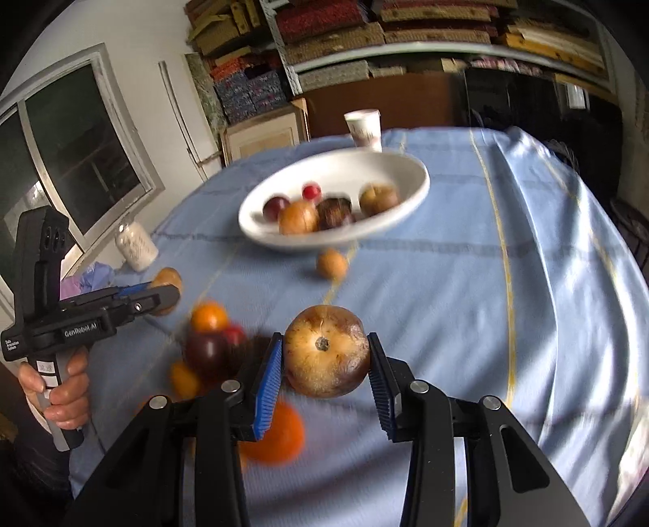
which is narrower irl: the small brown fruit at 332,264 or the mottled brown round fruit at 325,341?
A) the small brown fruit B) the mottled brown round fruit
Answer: A
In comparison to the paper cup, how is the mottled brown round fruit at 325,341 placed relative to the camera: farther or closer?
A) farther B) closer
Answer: B
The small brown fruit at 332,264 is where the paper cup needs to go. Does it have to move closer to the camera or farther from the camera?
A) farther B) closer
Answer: B
